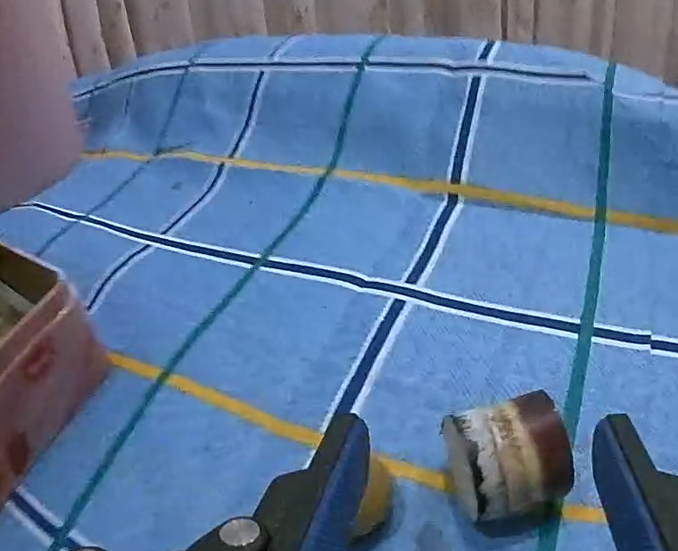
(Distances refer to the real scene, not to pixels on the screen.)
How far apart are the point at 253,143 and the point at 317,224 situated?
0.10m

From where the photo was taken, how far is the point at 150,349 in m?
0.23

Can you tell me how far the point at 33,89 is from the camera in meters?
0.38

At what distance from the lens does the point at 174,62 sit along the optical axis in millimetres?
414

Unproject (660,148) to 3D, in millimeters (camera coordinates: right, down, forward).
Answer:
(158, -66, 235)

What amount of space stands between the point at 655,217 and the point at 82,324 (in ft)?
0.88

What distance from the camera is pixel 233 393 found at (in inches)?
8.06

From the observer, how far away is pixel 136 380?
21.9 centimetres

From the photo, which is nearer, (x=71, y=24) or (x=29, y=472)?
(x=29, y=472)

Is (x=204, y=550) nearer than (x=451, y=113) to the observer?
Yes

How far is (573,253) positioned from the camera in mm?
233

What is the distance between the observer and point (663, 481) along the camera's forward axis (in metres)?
0.08

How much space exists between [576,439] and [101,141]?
43.8 cm

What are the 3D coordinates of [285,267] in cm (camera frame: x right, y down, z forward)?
(-2.6, -0.4, 26.3)

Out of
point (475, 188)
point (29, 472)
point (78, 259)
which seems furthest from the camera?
point (78, 259)

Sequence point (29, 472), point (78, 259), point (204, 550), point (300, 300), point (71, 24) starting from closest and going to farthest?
1. point (204, 550)
2. point (29, 472)
3. point (300, 300)
4. point (78, 259)
5. point (71, 24)

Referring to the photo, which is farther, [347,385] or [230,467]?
[347,385]

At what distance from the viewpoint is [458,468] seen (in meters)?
0.15

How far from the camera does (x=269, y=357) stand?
216 millimetres

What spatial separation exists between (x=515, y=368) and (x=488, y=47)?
0.21 meters

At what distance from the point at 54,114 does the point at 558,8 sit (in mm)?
1428

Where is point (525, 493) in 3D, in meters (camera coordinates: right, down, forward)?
(0.048, 0.059, 0.133)

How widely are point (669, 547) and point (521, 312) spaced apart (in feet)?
0.51
